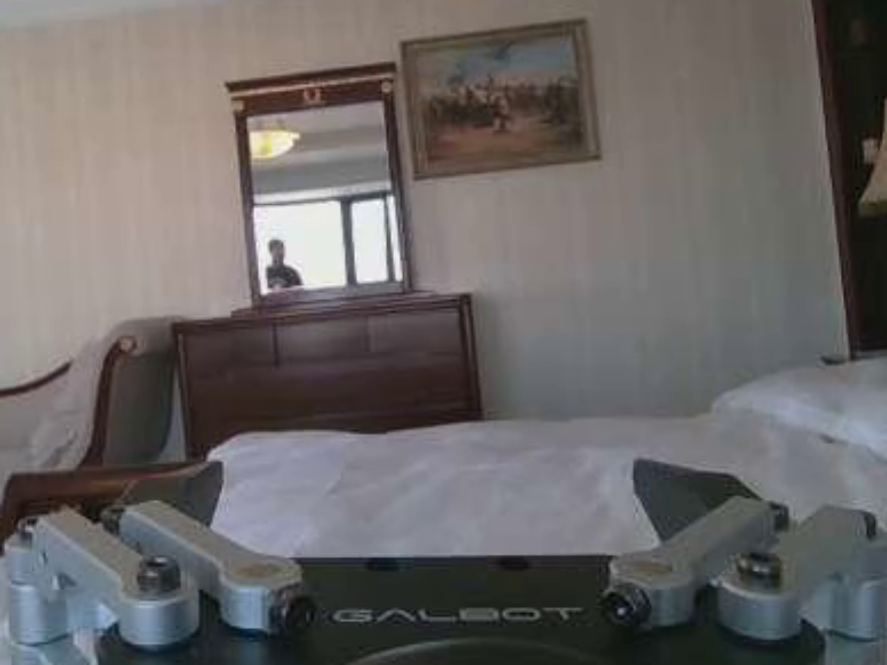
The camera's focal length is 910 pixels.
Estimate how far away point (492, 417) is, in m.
3.81
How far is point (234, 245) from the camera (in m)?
3.92
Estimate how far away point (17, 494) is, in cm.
196.9
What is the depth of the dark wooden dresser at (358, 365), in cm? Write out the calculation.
Physical span ~ 112.7 cm
Endpoints: (181, 389), (473, 350)
Apparent span = sqrt((473 - 181)**2 + (389 - 350)**2) = 295 px
Distance from the camera = focal length * physical span / apparent span = 910 * 112.7 / 295 = 347.7 cm
